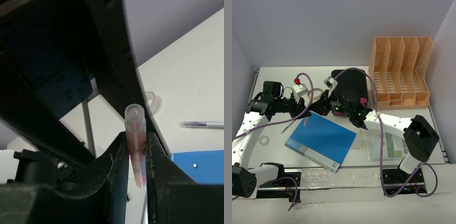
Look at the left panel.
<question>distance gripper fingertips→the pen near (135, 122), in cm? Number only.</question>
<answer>2.6</answer>
